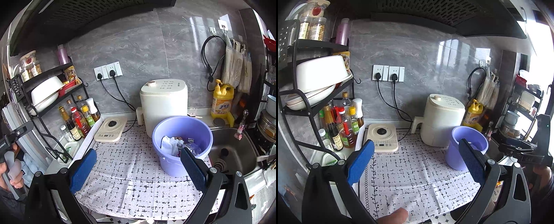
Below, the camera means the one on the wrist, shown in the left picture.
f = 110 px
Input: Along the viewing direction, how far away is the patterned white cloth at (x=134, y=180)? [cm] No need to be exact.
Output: About 36cm from the camera.
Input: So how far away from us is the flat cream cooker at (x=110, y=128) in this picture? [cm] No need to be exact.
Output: Approximately 64cm.
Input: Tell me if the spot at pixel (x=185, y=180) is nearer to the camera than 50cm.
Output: yep
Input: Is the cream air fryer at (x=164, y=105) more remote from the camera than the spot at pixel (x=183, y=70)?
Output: nope
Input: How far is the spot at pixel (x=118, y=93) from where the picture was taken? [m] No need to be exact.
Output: Somewhere near 0.65m.
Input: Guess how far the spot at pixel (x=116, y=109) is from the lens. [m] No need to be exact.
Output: Approximately 0.73m.
